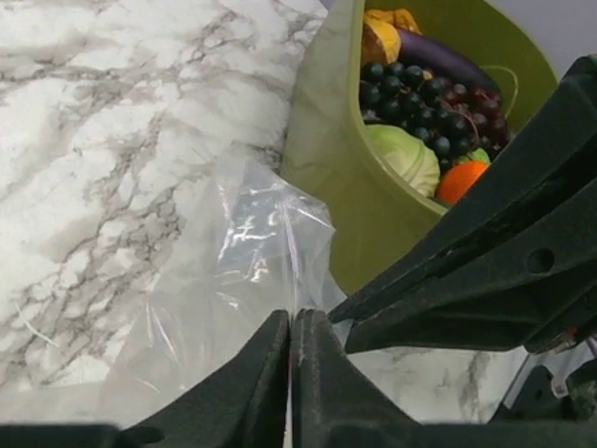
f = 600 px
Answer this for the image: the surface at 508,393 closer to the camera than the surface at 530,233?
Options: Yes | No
No
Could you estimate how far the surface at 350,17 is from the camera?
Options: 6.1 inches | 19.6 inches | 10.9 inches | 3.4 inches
19.6 inches
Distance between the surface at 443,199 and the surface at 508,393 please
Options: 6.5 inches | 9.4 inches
9.4 inches
